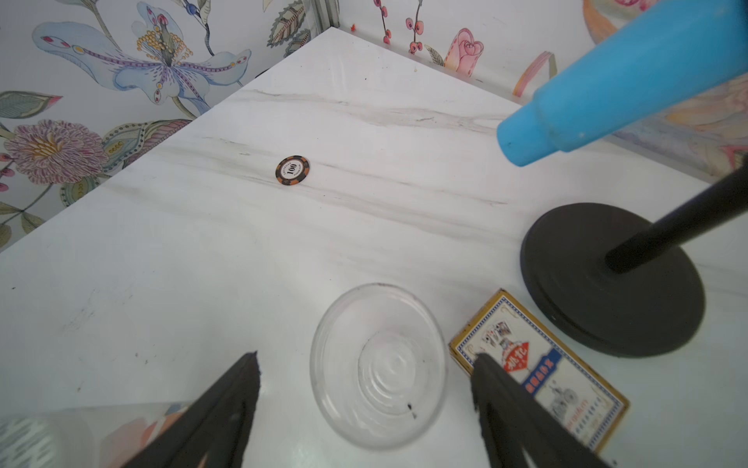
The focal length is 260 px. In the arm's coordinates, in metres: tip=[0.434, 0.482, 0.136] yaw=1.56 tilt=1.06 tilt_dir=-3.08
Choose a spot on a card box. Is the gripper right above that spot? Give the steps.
Card box: pixel (537, 377)
Going straight down, the gripper lands at: (387, 392)
Offset right in the picture ≈ 0.097 m
Offset up in the picture ≈ 0.007 m
Picture right, in the arm's axes = (cos(yaw), sin(yaw)) = (cos(1.56), sin(1.56)) = (0.011, 1.000)
Picture up, in the arm's axes = (-sin(yaw), cos(yaw)) = (-1.000, 0.011)
Move = offset right × picture right + offset up × picture up = 0.097 × (0.011, 1.000) + 0.007 × (-1.000, 0.011) = (-0.006, 0.097) m
New position = tip + move = (0.434, 0.482) + (-0.006, 0.097) = (0.428, 0.579) m
Distance to move = √((-0.006)² + 0.097²) = 0.097 m
Lined up (within 0.02 m)? 0.097 ≥ 0.02, so no
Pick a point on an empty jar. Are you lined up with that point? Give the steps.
Empty jar: pixel (378, 365)
Going straight down, the gripper lands at: (387, 392)
Offset right in the picture ≈ -0.006 m
Offset up in the picture ≈ 0.017 m
Picture right, in the arm's axes = (cos(yaw), sin(yaw)) = (cos(1.56), sin(1.56)) = (0.011, 1.000)
Picture up, in the arm's axes = (-sin(yaw), cos(yaw)) = (-1.000, 0.011)
Move = offset right × picture right + offset up × picture up = -0.006 × (0.011, 1.000) + 0.017 × (-1.000, 0.011) = (-0.017, -0.006) m
New position = tip + move = (0.434, 0.482) + (-0.017, -0.006) = (0.417, 0.476) m
Distance to move = √((-0.017)² + (-0.006)²) = 0.018 m
Lined up (within 0.02 m)? 0.018 < 0.02, so yes
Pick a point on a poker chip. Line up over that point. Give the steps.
Poker chip: pixel (291, 170)
Going straight down, the gripper lands at: (387, 392)
Offset right in the picture ≈ -0.104 m
Offset up in the picture ≈ 0.209 m
Picture right, in the arm's axes = (cos(yaw), sin(yaw)) = (cos(1.56), sin(1.56)) = (0.011, 1.000)
Picture up, in the arm's axes = (-sin(yaw), cos(yaw)) = (-1.000, 0.011)
Move = offset right × picture right + offset up × picture up = -0.104 × (0.011, 1.000) + 0.209 × (-1.000, 0.011) = (-0.210, -0.102) m
New position = tip + move = (0.434, 0.482) + (-0.210, -0.102) = (0.224, 0.380) m
Distance to move = √((-0.210)² + (-0.102)²) = 0.233 m
Already lined up (within 0.02 m)? 0.233 ≥ 0.02, so no
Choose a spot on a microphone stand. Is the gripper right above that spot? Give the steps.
Microphone stand: pixel (607, 284)
Going straight down, the gripper lands at: (387, 392)
Offset right in the picture ≈ 0.161 m
Offset up in the picture ≈ 0.061 m
Picture right, in the arm's axes = (cos(yaw), sin(yaw)) = (cos(1.56), sin(1.56)) = (0.011, 1.000)
Picture up, in the arm's axes = (-sin(yaw), cos(yaw)) = (-1.000, 0.011)
Move = offset right × picture right + offset up × picture up = 0.161 × (0.011, 1.000) + 0.061 × (-1.000, 0.011) = (-0.059, 0.162) m
New position = tip + move = (0.434, 0.482) + (-0.059, 0.162) = (0.375, 0.644) m
Distance to move = √((-0.059)² + 0.162²) = 0.172 m
Lined up (within 0.02 m)? 0.172 ≥ 0.02, so no
